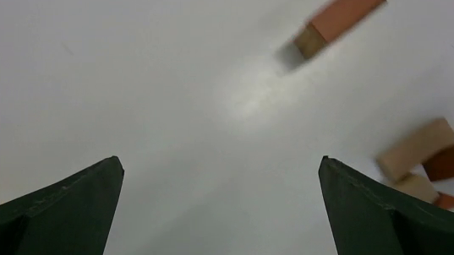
Operator: Fingertips to the reddish-brown bar located at column 346, row 8: how far? Tell me briefly.
Robot: Something like 8.7 inches.
